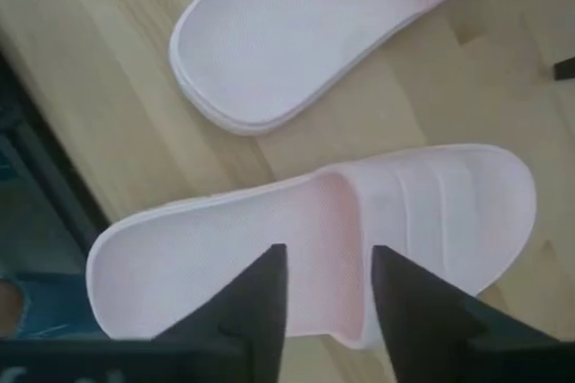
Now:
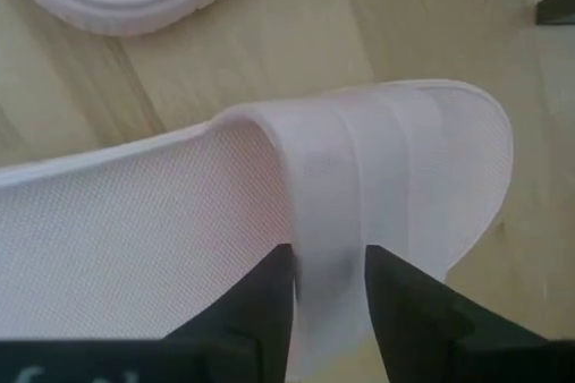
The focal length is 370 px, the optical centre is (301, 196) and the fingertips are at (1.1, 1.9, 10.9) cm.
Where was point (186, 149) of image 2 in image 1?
[296, 190]
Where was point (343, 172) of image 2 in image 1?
[396, 209]
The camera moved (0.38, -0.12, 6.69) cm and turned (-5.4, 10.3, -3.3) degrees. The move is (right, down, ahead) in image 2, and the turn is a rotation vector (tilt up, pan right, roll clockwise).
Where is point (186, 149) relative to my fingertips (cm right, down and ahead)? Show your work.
Match in image 1: (296, 190)
Lens distortion: small
Corrected for the turn = (296, 190) rotated by (5.4, -10.3, 3.3) degrees = (230, 152)
Shift in x = 230 - 186 = 44 px
Pixels from centre = 230 - 301 = -71 px
Depth = (focal length * move right - pixels from centre * move ahead) / shift = (370 * 0.38 - (-71) * 6.69) / 44 = (140.6 - (-474.99)) / 44 = 615.59 / 44 = 14.0 cm
Right of the camera = (x - centre x) * depth / focal length = (186 - 301) * 14.0 / 370 = -4.4 cm
Down from the camera = (y - centre y) * depth / focal length = (149 - 196) * 14.0 / 370 = -1.8 cm
From the fingertips = (right, down, depth) - fingertips = (-4.4, -1.8, 14.0) - (1.1, 1.9, 10.9) = (-5.5, -3.7, 3.1) cm
Would the fingertips close on that exact spot? no
